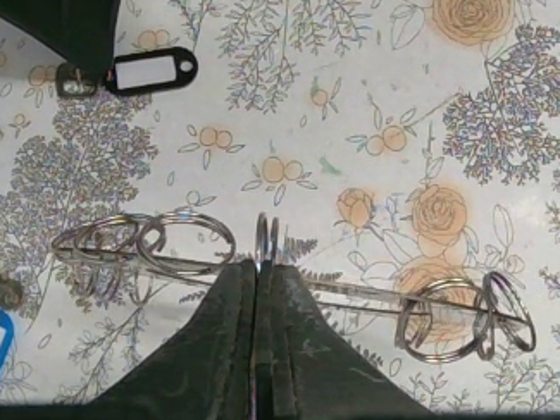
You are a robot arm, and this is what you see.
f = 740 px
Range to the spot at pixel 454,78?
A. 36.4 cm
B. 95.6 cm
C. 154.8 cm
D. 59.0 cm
A

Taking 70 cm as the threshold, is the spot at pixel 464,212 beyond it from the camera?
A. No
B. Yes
A

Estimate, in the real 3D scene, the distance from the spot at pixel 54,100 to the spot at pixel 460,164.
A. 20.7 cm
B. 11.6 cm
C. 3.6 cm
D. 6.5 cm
A

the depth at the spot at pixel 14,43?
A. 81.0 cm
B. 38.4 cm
B

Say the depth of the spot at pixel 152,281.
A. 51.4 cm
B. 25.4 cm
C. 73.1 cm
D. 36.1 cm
D

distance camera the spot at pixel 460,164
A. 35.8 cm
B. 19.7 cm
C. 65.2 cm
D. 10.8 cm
A

